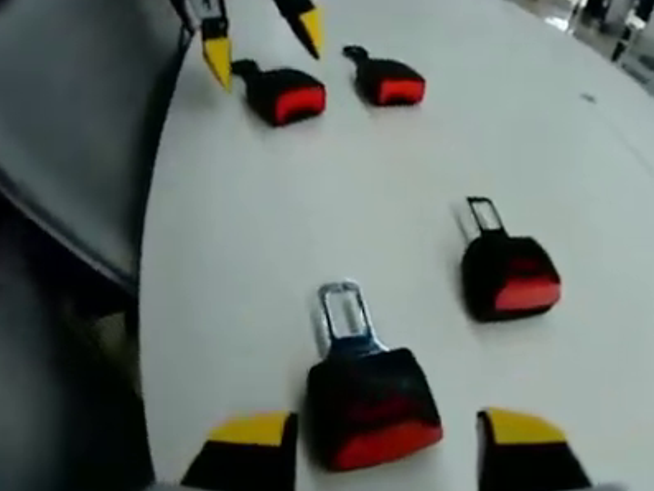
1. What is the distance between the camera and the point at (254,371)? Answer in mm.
157mm
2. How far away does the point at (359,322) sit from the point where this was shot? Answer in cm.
17.5cm
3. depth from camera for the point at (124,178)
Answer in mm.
228mm
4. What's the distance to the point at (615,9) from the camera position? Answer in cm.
261.1cm
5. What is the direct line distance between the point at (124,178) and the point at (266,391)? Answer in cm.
18.8cm
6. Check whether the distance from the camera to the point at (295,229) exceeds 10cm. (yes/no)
yes
